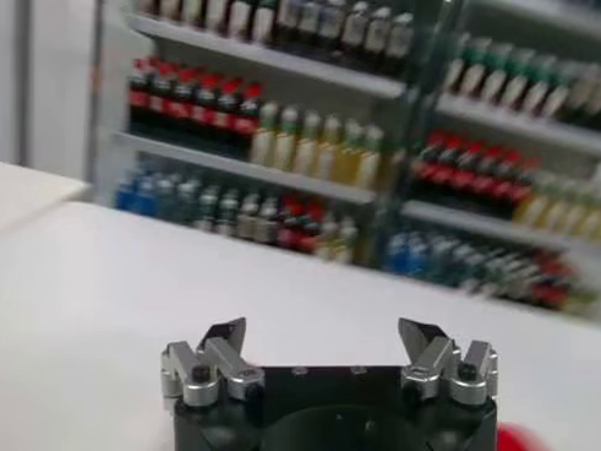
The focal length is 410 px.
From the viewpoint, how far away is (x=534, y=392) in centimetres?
43.9

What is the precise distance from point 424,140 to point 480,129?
528 mm

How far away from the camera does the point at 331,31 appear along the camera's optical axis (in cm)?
127.1

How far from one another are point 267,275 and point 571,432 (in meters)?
0.37

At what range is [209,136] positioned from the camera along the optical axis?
4.472ft

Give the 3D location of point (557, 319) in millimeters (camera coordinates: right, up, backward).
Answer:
(397, -145, -621)

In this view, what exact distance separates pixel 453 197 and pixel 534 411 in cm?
112.9

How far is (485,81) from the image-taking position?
134.4 centimetres

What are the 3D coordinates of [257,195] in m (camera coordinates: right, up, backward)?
(-0.165, 0.115, -1.554)

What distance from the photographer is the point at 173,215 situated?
1417 millimetres

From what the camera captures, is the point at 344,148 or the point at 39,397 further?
the point at 344,148

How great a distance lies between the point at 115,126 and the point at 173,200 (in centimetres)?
30.5

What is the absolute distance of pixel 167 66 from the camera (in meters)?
1.31

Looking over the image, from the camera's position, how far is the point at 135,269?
0.47m

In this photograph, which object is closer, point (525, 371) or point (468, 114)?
point (525, 371)

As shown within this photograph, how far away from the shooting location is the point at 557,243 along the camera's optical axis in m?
1.46

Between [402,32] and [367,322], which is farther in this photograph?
[402,32]
